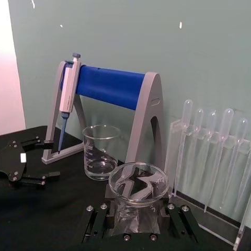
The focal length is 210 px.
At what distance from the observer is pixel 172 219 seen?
132 mm

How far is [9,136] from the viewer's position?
712 millimetres

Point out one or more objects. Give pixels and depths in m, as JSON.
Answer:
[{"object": "pipette", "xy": [68, 88], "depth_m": 0.479}]

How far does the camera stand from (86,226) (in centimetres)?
12.3

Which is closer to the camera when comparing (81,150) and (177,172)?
(177,172)

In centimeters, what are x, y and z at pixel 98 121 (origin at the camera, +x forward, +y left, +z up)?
(64.9, 8.5, 1.2)

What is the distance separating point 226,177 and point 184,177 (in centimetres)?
9.3

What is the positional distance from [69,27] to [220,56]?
0.475 metres

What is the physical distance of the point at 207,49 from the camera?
371mm

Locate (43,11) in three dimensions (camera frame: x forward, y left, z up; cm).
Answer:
(71.8, 28.9, 40.2)

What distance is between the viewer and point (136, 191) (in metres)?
0.167

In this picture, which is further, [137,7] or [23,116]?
[23,116]

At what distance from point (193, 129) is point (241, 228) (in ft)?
0.601

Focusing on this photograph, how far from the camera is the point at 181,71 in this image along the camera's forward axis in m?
0.417

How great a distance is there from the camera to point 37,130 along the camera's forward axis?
2.562 ft

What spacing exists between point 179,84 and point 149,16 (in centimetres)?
16.0

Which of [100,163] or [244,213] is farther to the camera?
[100,163]

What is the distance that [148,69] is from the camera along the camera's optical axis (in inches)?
18.54
